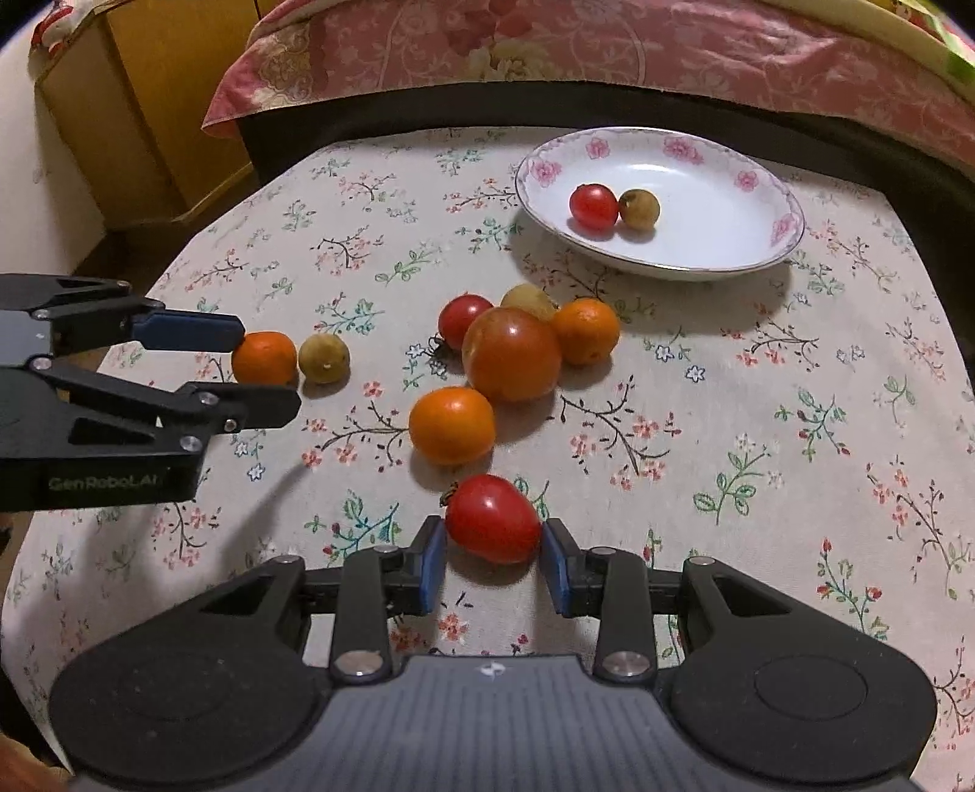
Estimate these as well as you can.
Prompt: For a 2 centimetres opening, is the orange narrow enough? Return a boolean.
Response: false

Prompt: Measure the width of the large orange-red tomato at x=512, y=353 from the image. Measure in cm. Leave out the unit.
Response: 4.0

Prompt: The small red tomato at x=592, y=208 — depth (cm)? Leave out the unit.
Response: 23.3

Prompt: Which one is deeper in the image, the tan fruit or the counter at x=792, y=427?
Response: tan fruit

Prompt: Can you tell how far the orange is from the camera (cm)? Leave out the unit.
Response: 16.6

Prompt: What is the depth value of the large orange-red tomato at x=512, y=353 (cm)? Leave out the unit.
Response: 17.0

